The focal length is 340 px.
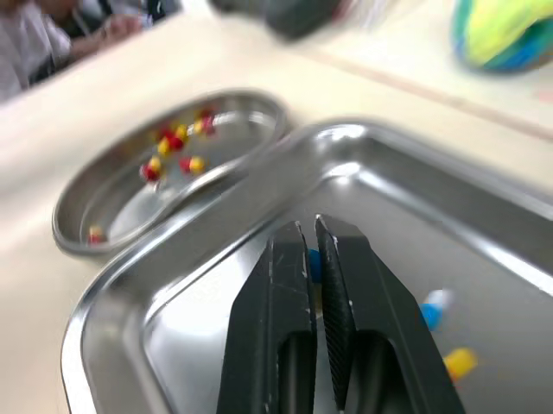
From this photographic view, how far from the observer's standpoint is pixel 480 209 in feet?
0.544

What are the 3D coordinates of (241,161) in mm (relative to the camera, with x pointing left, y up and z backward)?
(24, 31, -222)

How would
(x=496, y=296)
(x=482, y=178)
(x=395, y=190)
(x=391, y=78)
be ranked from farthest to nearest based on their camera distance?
(x=391, y=78) > (x=395, y=190) > (x=482, y=178) > (x=496, y=296)

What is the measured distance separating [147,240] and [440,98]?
224 millimetres

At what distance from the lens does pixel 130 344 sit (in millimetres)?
169

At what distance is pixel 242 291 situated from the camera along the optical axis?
0.070m

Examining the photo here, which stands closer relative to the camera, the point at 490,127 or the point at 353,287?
the point at 353,287

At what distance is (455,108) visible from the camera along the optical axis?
23.3 cm

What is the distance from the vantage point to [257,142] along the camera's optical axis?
26.7cm

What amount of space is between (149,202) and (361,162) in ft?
0.525

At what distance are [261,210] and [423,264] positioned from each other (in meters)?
0.100

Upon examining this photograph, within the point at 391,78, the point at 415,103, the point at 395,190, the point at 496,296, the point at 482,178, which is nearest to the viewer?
the point at 496,296

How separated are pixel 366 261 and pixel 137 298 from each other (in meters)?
0.157

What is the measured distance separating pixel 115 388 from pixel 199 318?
0.049m

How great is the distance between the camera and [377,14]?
1.123 ft

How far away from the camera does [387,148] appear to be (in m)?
0.202

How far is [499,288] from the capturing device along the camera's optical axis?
14.8 cm

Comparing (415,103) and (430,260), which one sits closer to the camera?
(430,260)

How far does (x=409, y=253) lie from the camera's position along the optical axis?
172 mm

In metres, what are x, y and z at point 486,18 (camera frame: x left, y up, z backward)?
(-0.135, 0.122, -0.214)

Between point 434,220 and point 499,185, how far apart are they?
0.035 m

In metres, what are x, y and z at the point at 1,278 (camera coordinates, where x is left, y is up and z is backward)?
(0.196, -0.050, -0.236)

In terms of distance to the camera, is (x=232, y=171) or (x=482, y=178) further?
(x=232, y=171)
